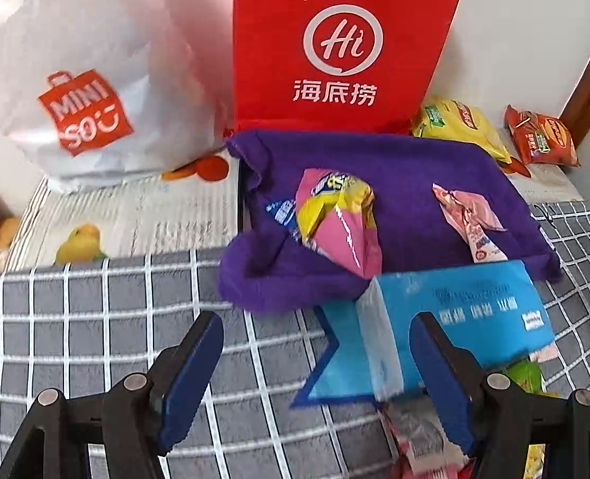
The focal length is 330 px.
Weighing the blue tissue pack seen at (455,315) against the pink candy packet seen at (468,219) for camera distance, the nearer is the blue tissue pack.
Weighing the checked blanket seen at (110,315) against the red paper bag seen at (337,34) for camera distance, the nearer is the checked blanket.
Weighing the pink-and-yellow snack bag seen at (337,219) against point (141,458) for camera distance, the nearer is point (141,458).
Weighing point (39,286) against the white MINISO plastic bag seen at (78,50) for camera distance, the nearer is the white MINISO plastic bag seen at (78,50).
